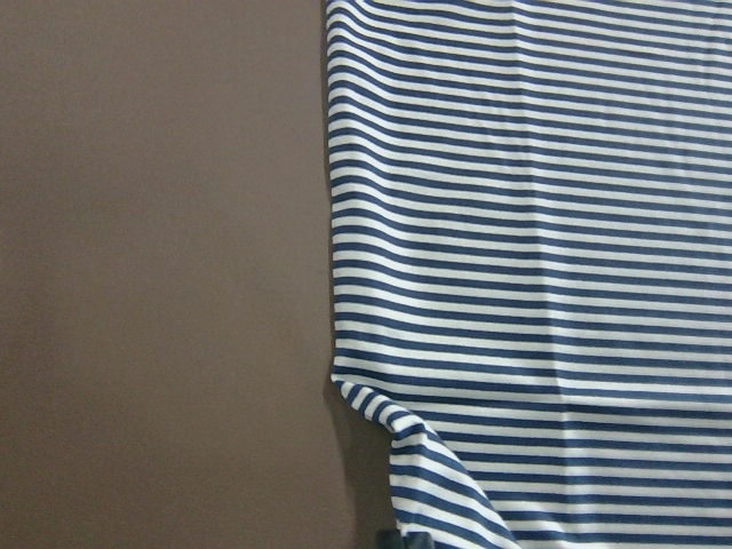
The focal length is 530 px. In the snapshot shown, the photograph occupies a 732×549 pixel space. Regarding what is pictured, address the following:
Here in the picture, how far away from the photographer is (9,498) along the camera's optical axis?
0.171 metres

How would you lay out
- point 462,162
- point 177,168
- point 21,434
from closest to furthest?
point 21,434, point 177,168, point 462,162

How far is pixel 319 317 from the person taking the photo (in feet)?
0.640

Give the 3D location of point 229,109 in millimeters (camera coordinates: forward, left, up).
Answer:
(206, 53, 65)

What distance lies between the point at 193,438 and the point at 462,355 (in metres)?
0.101

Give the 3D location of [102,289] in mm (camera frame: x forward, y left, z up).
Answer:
(188, 93, -4)

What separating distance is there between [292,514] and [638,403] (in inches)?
5.37

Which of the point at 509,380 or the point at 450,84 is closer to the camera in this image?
the point at 509,380

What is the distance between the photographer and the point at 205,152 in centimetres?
20.2

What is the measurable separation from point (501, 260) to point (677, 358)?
0.080 m

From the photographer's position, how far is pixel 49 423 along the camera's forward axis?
17.7cm

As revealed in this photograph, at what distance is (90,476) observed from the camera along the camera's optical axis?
175 millimetres

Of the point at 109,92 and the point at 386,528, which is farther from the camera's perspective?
the point at 109,92

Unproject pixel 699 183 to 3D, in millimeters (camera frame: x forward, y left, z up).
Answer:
(232, -145, 41)

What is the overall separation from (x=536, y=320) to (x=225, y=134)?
14.0cm

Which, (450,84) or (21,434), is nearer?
(21,434)

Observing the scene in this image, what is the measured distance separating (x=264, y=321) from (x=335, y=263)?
0.111 ft

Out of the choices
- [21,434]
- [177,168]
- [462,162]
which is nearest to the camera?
[21,434]

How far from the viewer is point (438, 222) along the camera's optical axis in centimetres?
21.5

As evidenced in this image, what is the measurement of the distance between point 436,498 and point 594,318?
9.6 centimetres

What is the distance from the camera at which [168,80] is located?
0.206m

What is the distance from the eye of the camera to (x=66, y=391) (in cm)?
18.0

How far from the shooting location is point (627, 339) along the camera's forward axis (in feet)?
0.692
